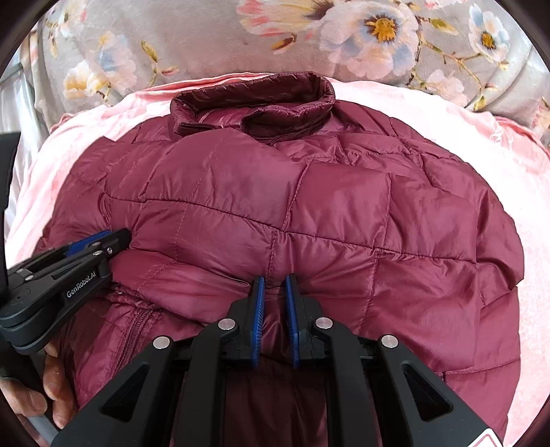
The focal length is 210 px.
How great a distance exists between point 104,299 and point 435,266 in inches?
8.61

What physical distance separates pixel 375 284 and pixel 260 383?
76 mm

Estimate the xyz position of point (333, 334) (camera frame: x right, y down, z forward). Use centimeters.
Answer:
(2.0, 3.6, 6.7)

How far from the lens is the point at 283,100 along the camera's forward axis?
0.804ft

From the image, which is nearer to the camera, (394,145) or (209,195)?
(209,195)

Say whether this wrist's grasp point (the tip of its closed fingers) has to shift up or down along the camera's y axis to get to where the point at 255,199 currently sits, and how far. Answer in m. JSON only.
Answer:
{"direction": "up", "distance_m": 0.055}

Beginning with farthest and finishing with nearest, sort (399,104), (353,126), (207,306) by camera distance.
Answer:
(399,104) > (353,126) > (207,306)

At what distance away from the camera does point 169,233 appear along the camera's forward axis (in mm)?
126

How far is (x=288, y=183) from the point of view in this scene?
0.129 meters

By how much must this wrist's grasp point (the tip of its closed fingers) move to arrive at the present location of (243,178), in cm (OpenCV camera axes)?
(-2.2, -6.9, 0.0)

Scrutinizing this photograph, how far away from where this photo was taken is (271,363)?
0.293 ft

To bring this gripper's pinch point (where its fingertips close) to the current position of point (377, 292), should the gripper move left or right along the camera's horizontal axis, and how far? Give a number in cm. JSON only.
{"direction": "right", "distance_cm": 5.1}

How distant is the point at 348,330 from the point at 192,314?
78 mm

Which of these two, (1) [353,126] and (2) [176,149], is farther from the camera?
(1) [353,126]

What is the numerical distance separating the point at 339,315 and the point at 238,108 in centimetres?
28.0

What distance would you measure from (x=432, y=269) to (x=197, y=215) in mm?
146

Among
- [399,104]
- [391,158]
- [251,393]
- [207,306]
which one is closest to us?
[251,393]

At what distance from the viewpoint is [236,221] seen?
124 millimetres

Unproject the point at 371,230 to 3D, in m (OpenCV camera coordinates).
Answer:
(0.053, 0.000, 0.110)

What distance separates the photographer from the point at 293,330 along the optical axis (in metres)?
0.072

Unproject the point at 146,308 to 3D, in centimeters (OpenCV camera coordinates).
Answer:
(-7.9, 4.7, 10.5)

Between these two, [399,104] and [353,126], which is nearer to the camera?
[353,126]

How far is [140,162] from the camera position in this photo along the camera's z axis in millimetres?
182

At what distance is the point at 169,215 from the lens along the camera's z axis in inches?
5.16

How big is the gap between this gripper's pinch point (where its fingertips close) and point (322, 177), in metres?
0.076

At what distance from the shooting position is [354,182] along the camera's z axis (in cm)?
12.5

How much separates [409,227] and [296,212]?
0.069 metres
